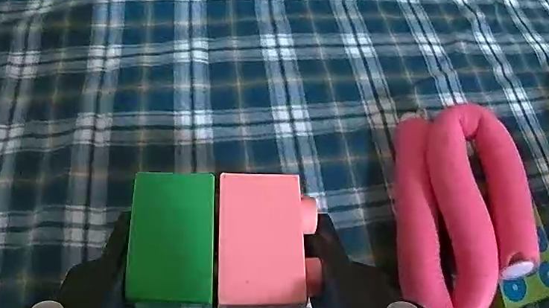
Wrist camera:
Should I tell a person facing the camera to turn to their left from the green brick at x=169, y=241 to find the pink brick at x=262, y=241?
Yes.
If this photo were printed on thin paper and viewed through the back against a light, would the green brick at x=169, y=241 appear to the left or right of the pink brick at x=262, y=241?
Right.
